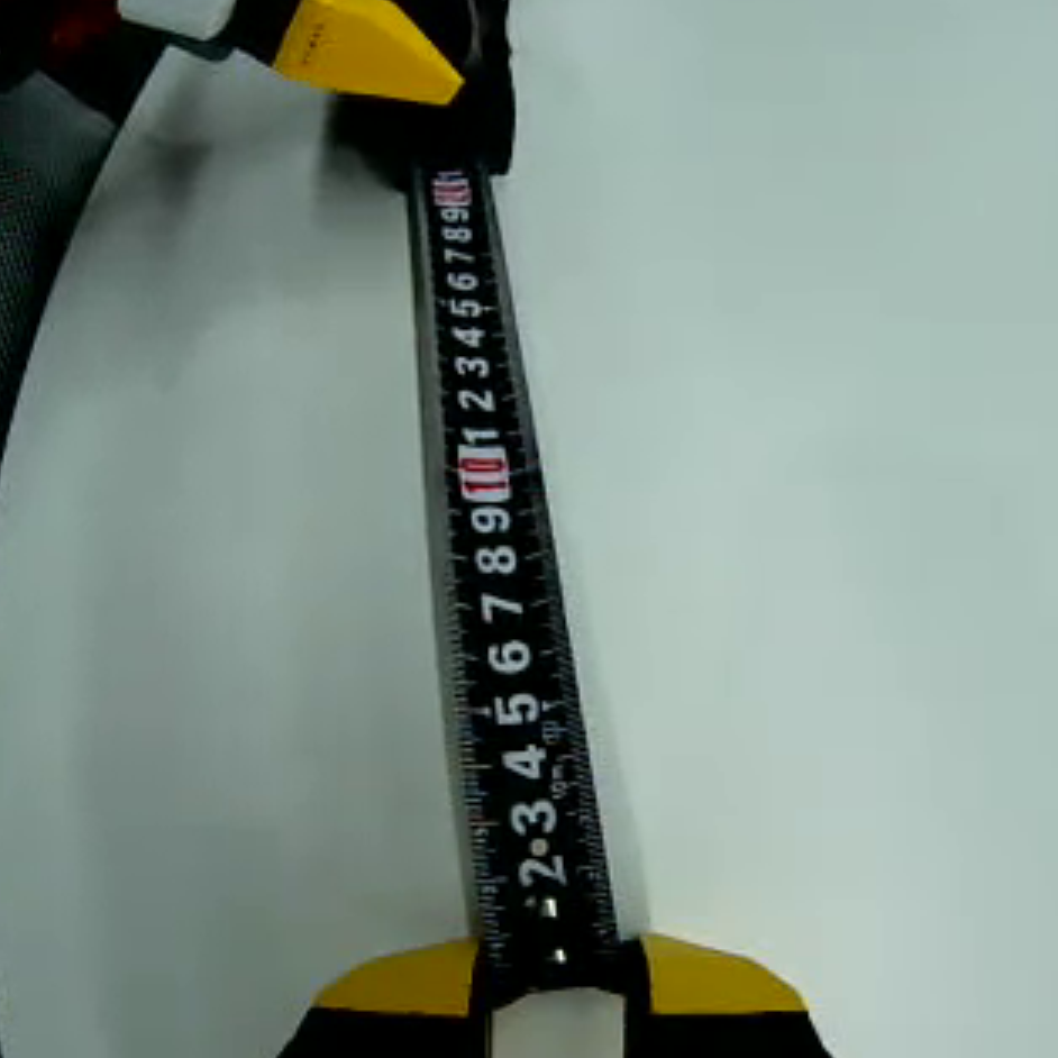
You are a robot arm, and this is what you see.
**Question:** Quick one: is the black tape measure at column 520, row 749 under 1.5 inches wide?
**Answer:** Yes.

